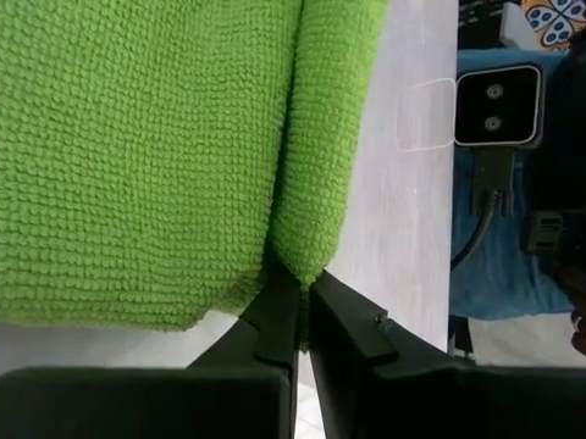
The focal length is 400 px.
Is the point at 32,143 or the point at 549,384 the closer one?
the point at 549,384

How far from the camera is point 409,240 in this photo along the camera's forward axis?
20.4cm

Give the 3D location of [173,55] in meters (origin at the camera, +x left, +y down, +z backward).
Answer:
(0.030, -0.041, -0.097)

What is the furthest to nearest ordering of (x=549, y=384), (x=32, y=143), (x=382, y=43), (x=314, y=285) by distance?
(x=382, y=43) > (x=314, y=285) > (x=32, y=143) > (x=549, y=384)

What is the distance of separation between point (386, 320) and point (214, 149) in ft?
0.20

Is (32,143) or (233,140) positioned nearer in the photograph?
(32,143)

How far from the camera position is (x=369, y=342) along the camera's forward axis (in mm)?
66

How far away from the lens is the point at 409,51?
0.630 ft

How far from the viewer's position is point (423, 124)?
0.21 meters

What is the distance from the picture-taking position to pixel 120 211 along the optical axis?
8.6 cm

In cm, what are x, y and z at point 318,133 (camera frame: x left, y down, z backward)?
(-0.7, -2.3, -10.9)

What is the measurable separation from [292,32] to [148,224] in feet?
0.23

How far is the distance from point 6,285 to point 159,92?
5.4 cm

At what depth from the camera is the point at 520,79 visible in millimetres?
228

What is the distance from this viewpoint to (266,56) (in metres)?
0.11

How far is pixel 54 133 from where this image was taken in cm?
7.6

